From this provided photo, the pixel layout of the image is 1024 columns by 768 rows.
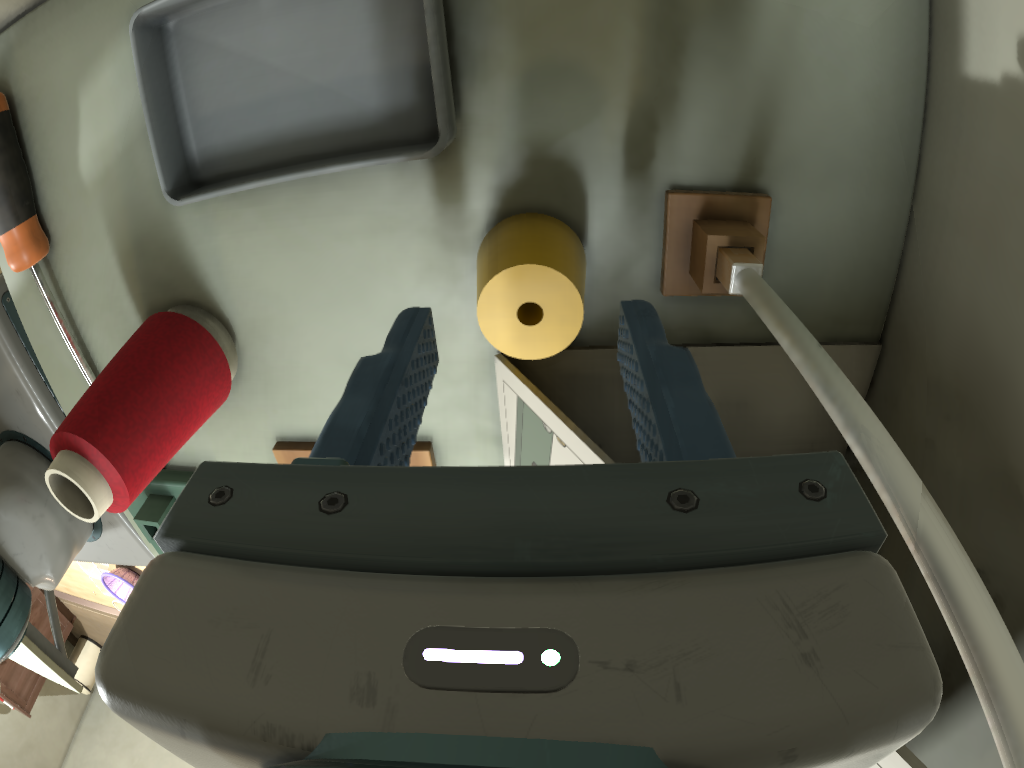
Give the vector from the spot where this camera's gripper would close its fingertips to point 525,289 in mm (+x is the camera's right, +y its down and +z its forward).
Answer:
(0, -14, 6)

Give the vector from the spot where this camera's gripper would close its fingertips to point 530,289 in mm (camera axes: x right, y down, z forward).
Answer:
(2, -14, 6)

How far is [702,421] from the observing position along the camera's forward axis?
0.340 ft

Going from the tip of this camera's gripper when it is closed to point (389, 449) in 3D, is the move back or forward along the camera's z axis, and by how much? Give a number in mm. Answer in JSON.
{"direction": "back", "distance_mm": 51}

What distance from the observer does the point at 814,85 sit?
0.160m

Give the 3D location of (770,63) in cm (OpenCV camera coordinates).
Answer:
(9.8, -12.1, 15.8)

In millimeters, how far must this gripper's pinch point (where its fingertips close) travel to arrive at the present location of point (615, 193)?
73

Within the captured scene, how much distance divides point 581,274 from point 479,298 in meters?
0.039

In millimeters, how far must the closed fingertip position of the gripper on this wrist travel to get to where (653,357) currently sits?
49

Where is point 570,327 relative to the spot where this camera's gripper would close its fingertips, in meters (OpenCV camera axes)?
(0.015, -0.003, 0.013)

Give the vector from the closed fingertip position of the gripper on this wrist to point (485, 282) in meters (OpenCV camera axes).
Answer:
(-0.013, -0.017, 0.008)

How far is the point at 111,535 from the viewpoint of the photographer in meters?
0.443

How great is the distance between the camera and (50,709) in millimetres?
2160

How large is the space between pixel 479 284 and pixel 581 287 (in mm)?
35

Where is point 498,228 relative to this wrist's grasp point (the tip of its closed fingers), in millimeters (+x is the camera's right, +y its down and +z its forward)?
(-10, -43, 34)

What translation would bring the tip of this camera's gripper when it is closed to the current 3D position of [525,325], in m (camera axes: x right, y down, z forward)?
(0.000, -0.003, 0.013)

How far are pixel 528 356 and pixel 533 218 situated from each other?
2.15 inches

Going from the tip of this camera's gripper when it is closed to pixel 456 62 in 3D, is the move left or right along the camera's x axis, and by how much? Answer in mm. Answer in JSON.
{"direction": "left", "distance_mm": 25}

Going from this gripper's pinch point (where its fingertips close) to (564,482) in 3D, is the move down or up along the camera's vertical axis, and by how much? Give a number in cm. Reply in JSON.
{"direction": "down", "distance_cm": 3.1}

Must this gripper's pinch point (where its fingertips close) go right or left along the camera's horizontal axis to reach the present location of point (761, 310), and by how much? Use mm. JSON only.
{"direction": "right", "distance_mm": 71}
